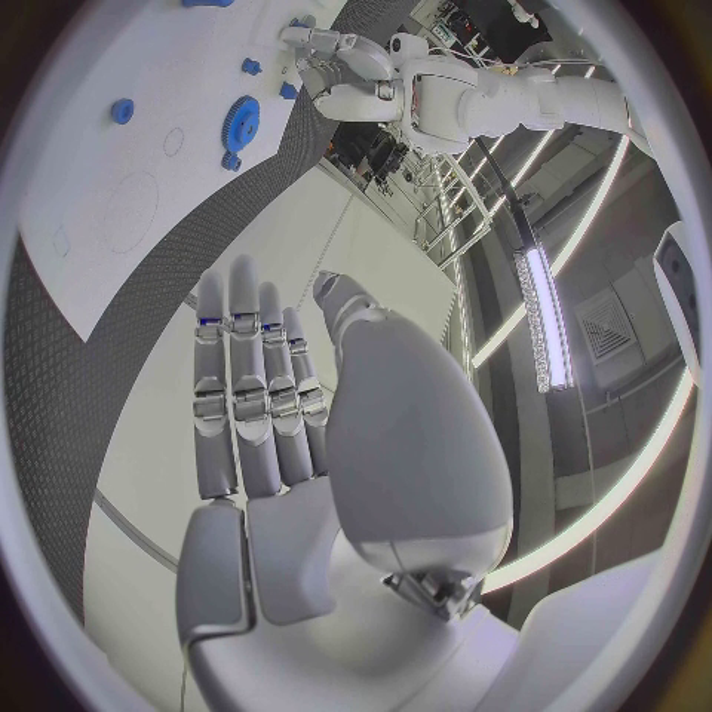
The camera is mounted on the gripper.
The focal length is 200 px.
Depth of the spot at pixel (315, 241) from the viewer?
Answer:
The spot at pixel (315, 241) sits about 120.4 centimetres away.
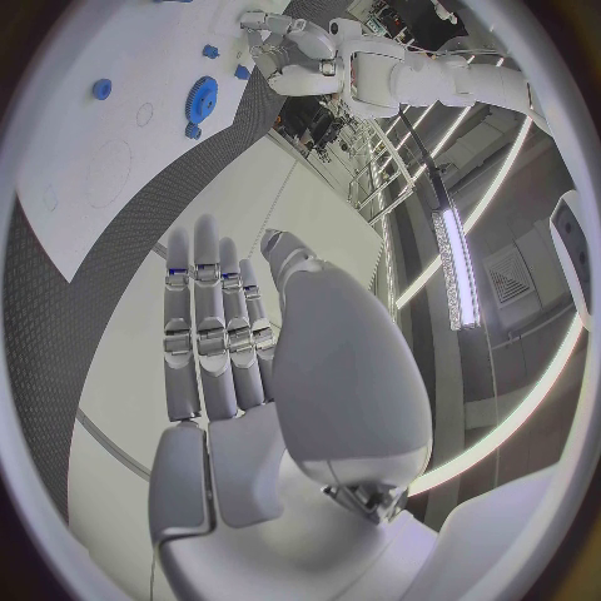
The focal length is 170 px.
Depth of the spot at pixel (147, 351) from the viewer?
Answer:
The spot at pixel (147, 351) sits about 78.7 centimetres away.
